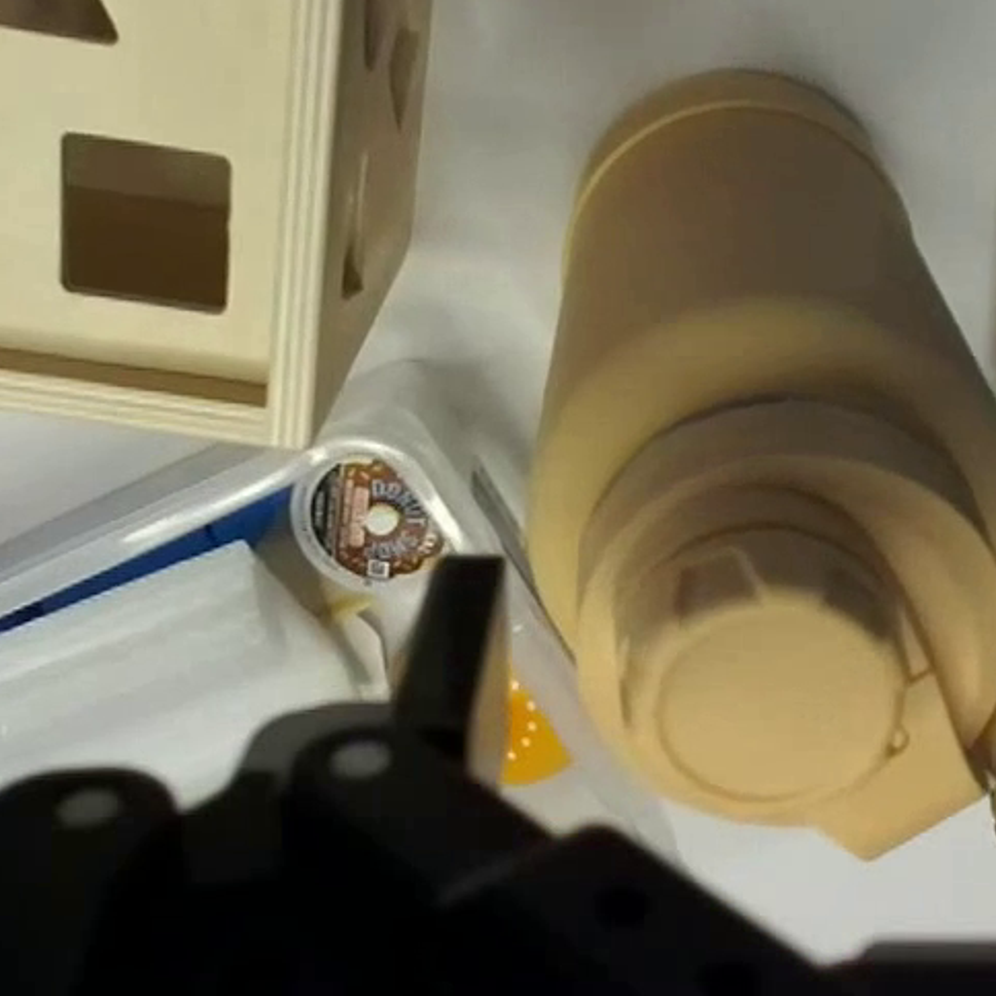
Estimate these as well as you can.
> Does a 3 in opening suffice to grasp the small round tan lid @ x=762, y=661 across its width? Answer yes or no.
yes
